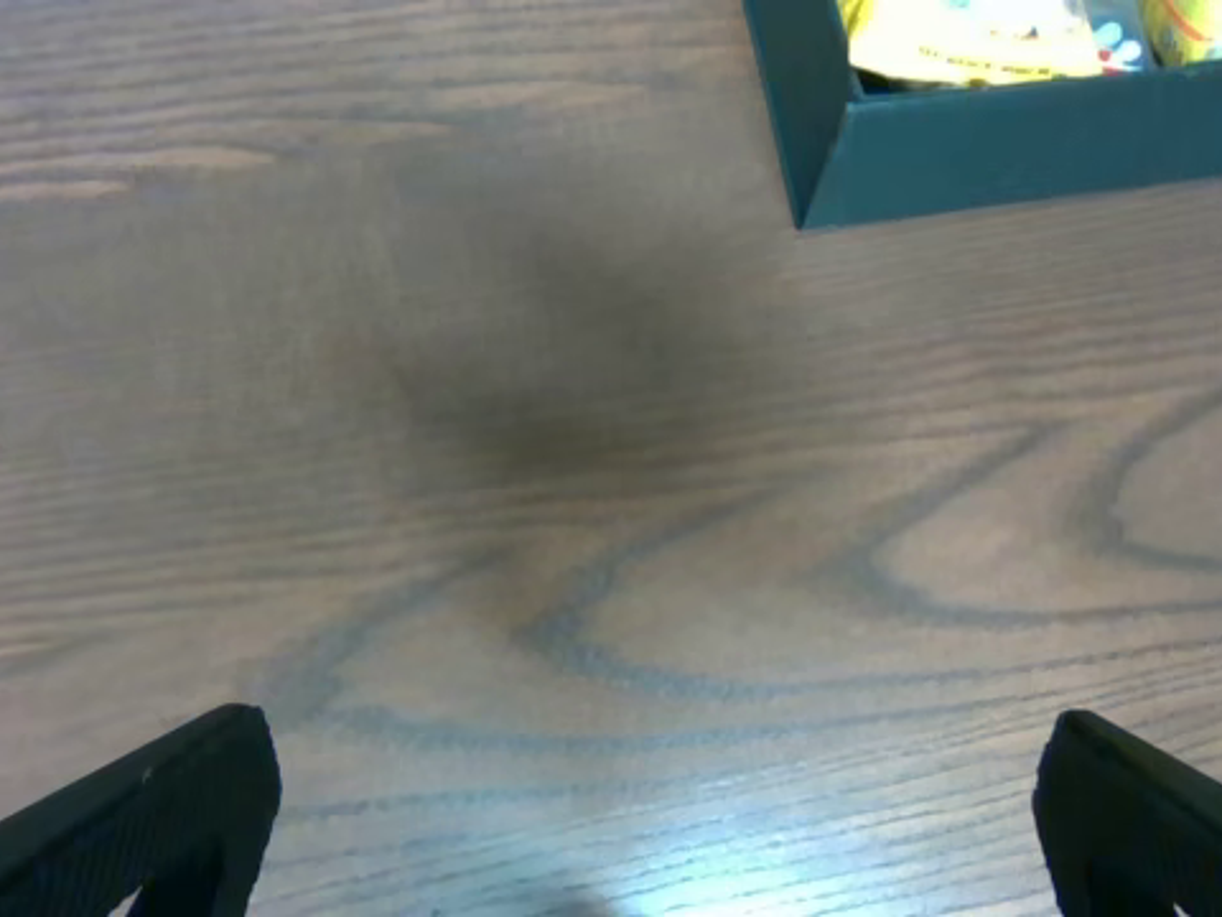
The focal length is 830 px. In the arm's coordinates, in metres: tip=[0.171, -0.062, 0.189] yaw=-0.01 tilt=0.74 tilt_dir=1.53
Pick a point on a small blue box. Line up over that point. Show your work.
Small blue box: pixel (889, 154)
Going straight down, the gripper lands at: (626, 717)
Gap right in the image ≈ 0.088 m
Gap up in the image ≈ 0.191 m
Image right, in the arm's axes = (cos(yaw), sin(yaw)) = (cos(-0.01), sin(-0.01)) = (1.000, -0.010)
Image up, in the arm's axes = (-sin(yaw), cos(yaw)) = (0.010, 1.000)
Move = gap right · image right + gap up · image up = 0.088 · (1.000, -0.010) + 0.191 · (0.010, 1.000) = (0.090, 0.190) m
New position = tip + move = (0.171, -0.062) + (0.090, 0.190) = (0.261, 0.128) m
Length of the move = √(0.090² + 0.190²) = 0.210 m
Lined up already (within 0.02 m)? 0.210 ≥ 0.02, so no
